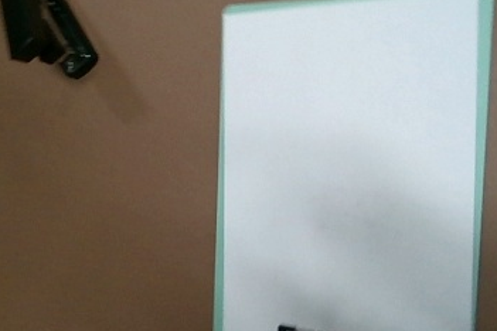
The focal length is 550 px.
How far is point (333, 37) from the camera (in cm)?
45.9
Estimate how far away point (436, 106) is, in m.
0.43
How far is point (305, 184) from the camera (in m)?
0.47
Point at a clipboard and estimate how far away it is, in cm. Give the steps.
Position in the image: (353, 118)
Opposite edges: (220, 171), (481, 186)
Span in the image = sqrt((481 - 220)**2 + (186 - 171)**2) = 261 px
Actual span ~ 21.8 cm
Distance from the camera = focal length * actual span / span in the image = 550 * 21.8 / 261 = 45.9 cm
